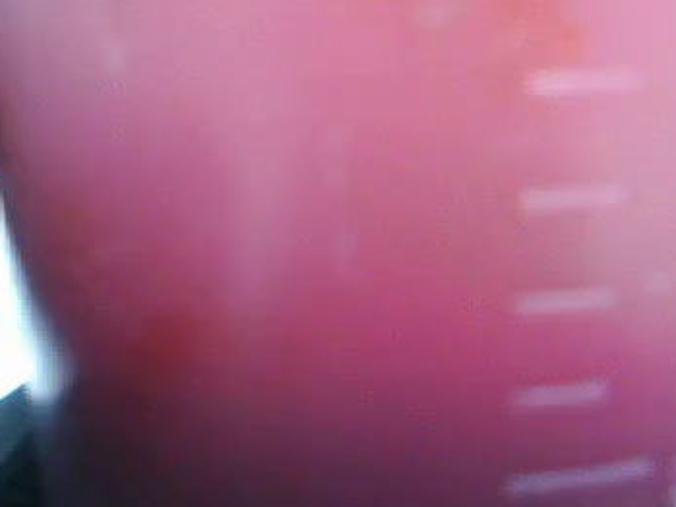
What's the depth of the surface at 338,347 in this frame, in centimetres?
5.8 centimetres
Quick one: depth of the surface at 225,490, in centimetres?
6.5 centimetres
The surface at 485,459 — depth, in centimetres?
5.9 centimetres
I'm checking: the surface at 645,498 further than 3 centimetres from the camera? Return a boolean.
true
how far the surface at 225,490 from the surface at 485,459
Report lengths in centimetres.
1.7 centimetres
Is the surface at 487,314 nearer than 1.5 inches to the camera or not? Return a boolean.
false
